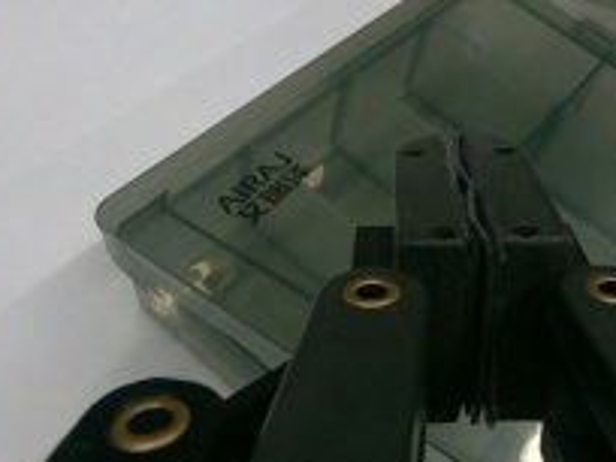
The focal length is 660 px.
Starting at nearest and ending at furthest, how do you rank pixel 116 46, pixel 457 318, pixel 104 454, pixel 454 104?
1. pixel 104 454
2. pixel 457 318
3. pixel 454 104
4. pixel 116 46

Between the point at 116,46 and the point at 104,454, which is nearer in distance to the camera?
the point at 104,454

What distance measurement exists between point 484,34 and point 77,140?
0.526 feet

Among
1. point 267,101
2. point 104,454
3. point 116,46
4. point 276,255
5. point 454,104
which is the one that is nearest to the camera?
point 104,454

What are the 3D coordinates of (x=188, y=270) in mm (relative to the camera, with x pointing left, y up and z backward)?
(30, -10, -178)

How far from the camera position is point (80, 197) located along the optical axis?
9.41 inches

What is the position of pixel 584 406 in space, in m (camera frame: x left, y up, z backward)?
(-0.031, -0.020, -0.070)

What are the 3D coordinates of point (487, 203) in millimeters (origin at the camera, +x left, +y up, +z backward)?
(-25, 4, -89)

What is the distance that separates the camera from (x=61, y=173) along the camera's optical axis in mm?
244

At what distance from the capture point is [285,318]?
0.17m

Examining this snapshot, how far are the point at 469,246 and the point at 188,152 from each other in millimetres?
132

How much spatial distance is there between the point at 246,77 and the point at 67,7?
8.1 cm

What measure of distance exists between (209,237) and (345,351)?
125mm

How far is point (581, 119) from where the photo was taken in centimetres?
23.5

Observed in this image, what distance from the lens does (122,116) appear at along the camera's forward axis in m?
0.26

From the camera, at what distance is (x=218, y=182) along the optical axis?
0.20m

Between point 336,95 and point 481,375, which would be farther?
point 336,95

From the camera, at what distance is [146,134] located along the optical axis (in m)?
0.26

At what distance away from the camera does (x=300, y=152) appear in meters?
0.21

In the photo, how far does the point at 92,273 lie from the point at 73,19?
0.12 metres

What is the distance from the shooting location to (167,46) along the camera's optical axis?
0.935 ft

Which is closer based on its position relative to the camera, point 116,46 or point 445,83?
point 445,83

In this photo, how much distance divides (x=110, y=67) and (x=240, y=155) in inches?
3.93
